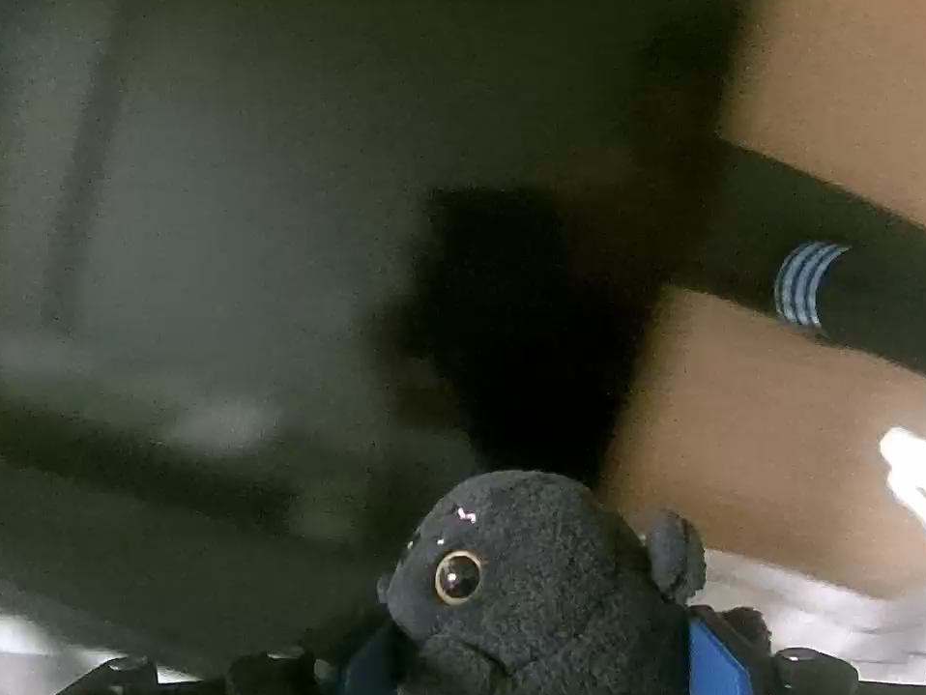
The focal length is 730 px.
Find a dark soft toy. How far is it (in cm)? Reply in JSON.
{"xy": [544, 673], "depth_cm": 11.8}
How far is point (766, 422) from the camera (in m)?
0.438
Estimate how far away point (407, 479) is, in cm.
28.9
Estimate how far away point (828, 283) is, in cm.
37.2
